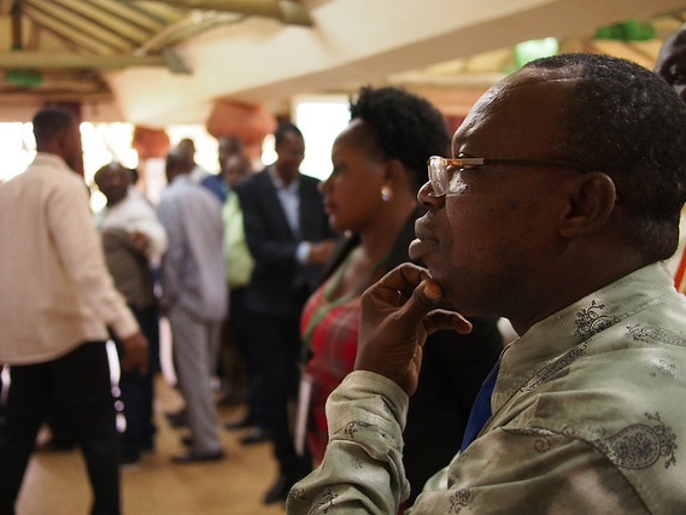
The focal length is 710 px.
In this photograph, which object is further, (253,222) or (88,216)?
(253,222)

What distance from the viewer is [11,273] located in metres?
2.60

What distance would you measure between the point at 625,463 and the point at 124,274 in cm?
351

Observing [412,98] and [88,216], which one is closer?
[412,98]

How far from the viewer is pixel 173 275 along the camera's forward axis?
3979 millimetres

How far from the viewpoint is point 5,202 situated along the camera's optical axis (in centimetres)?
262

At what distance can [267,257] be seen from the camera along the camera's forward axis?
12.0 ft

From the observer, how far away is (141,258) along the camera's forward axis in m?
3.93

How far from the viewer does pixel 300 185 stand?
386 cm

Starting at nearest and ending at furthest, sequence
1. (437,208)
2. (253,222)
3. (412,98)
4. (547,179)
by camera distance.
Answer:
(547,179) < (437,208) < (412,98) < (253,222)

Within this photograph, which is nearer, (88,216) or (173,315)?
(88,216)

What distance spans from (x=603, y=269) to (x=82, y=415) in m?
2.26

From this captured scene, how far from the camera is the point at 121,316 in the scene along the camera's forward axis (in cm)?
268

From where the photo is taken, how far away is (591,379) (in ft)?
2.42

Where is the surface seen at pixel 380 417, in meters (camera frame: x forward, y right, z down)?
(0.97, 0.05, 0.22)

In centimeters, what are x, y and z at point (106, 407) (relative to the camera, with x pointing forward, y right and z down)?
(265, -88, 56)

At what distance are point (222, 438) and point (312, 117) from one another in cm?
458

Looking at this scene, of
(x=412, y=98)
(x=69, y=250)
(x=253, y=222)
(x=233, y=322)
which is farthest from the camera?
(x=233, y=322)

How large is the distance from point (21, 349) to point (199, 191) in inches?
66.7

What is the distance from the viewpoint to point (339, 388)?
1.02m

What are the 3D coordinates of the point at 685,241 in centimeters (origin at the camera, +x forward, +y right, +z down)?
(157, 75, -3)

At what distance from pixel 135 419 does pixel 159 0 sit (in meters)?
2.49

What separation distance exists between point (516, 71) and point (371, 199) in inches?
38.5
